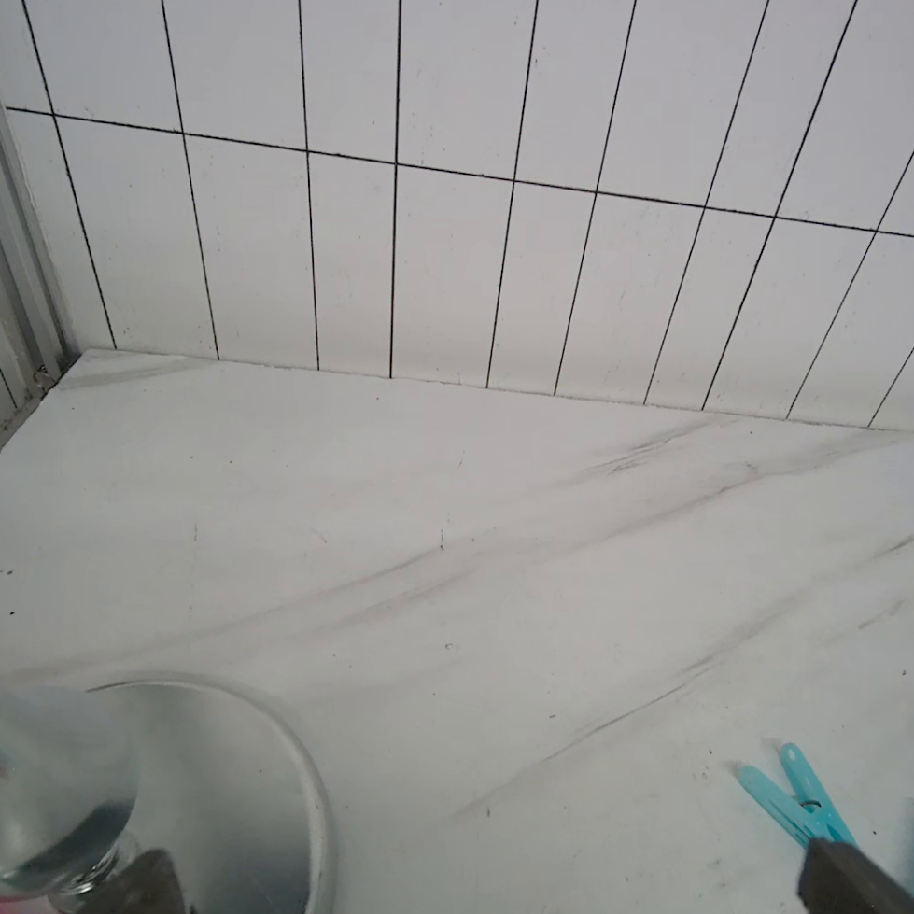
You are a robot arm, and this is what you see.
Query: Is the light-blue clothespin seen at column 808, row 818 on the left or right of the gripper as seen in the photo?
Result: right
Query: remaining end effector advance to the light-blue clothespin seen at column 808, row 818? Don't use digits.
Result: twelve centimetres
